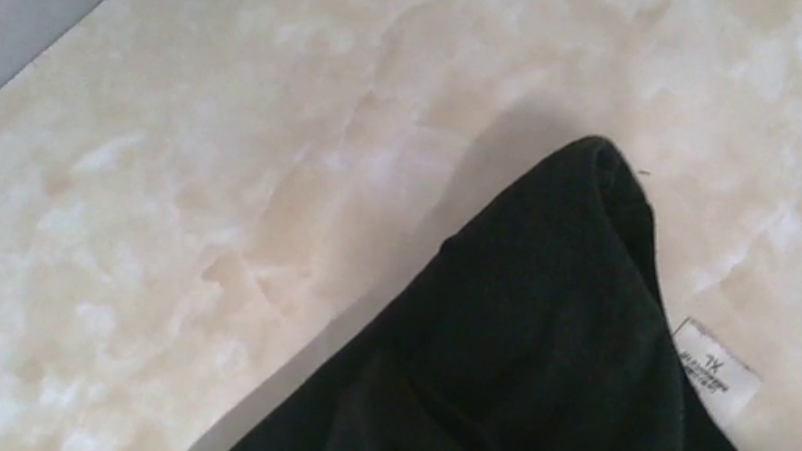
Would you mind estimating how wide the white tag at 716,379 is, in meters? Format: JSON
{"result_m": 0.016}
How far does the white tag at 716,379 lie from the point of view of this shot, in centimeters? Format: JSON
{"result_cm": 19.2}
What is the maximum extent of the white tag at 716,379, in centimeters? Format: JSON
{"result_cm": 3.1}
